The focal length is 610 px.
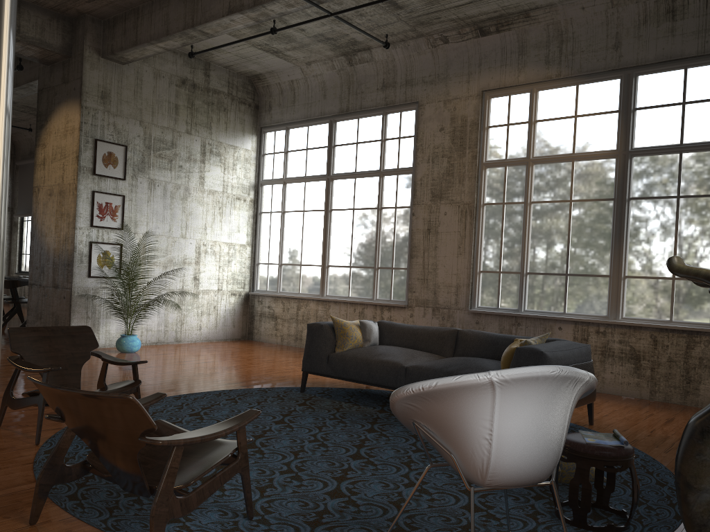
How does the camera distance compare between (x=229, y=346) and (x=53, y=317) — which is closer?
(x=53, y=317)

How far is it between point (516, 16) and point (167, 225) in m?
6.67

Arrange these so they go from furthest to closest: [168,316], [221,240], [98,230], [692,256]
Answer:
[221,240], [168,316], [98,230], [692,256]

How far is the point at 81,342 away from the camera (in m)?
5.47

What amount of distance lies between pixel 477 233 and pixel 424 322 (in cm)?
167

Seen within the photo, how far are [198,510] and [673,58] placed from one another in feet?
25.5

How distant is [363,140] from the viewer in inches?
430

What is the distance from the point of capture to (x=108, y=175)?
32.9 feet

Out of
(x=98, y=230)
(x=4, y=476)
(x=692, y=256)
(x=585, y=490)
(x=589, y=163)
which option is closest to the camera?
(x=585, y=490)

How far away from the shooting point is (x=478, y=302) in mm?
9457

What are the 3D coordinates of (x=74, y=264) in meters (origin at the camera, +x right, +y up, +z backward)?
(-4.41, 0.33, -9.67)

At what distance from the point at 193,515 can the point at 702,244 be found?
6.93 meters

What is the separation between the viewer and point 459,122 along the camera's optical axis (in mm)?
9673

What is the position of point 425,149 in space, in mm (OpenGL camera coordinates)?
(1150, 2233, -10043)

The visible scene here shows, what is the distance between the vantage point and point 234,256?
12.2m

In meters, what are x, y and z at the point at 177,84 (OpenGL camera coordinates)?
(-3.17, 3.60, -10.99)

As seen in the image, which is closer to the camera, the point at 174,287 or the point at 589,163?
the point at 589,163

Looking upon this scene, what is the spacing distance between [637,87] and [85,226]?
836 centimetres

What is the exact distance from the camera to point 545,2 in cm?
839

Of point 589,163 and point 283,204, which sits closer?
point 589,163

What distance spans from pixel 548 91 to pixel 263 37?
4681 millimetres

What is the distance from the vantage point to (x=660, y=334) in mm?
7809

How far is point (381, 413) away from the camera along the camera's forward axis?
6.22 m
